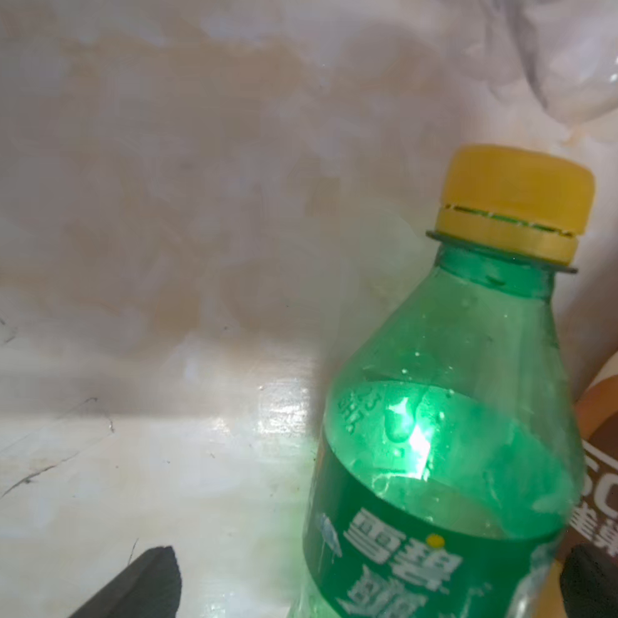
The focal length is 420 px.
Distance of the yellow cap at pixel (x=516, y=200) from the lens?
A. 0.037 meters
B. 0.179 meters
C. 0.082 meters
C

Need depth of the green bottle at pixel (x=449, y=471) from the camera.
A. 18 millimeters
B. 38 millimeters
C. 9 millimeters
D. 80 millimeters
D

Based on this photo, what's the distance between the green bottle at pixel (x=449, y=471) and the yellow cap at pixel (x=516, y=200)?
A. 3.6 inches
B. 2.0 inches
B

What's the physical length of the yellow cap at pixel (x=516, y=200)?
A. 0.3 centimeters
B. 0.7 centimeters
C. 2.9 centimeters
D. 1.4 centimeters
C

